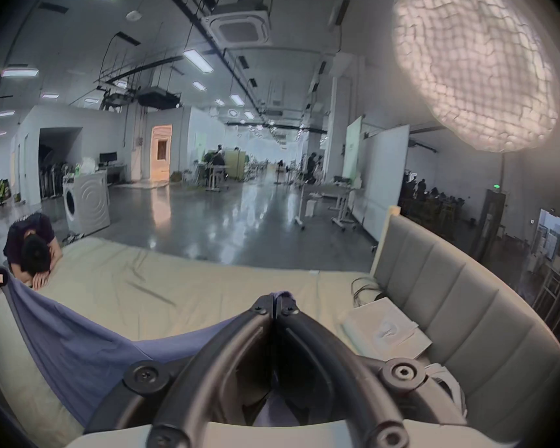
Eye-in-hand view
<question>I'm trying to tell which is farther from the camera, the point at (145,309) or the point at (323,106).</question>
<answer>point at (323,106)</answer>
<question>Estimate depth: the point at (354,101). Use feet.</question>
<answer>15.8</answer>
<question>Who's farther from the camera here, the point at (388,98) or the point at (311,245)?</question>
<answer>point at (388,98)</answer>
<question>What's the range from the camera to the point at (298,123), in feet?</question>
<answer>22.2</answer>
